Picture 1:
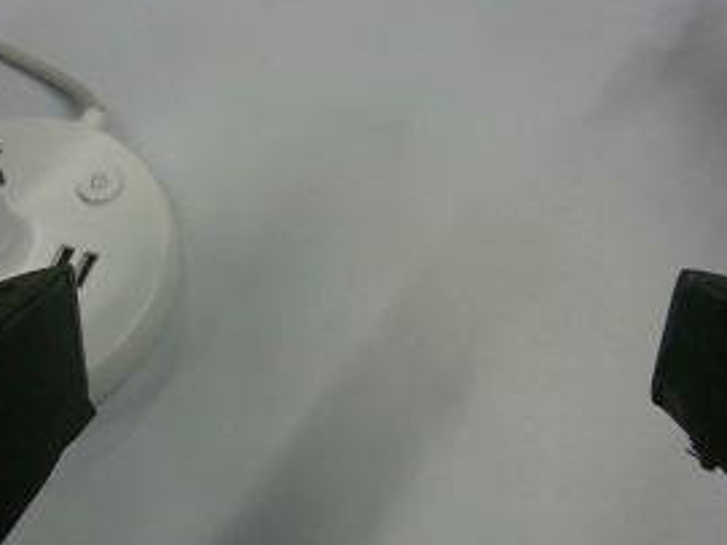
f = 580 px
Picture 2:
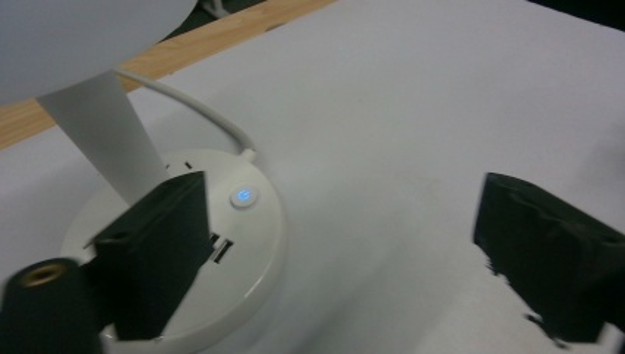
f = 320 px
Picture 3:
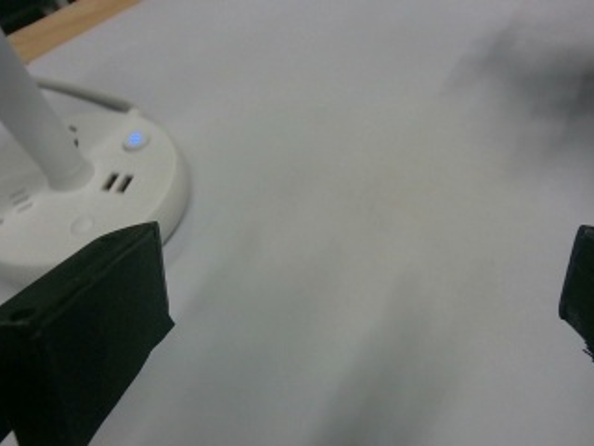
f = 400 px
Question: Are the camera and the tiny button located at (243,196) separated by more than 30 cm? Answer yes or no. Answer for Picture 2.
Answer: no

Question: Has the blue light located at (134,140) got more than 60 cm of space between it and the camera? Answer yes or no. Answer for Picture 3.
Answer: no

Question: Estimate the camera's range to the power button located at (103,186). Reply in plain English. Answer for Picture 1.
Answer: The range from the camera to the power button located at (103,186) is 19.8 cm.

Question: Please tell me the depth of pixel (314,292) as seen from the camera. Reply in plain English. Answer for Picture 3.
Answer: Pixel (314,292) has a depth from the camera of 21.2 cm.

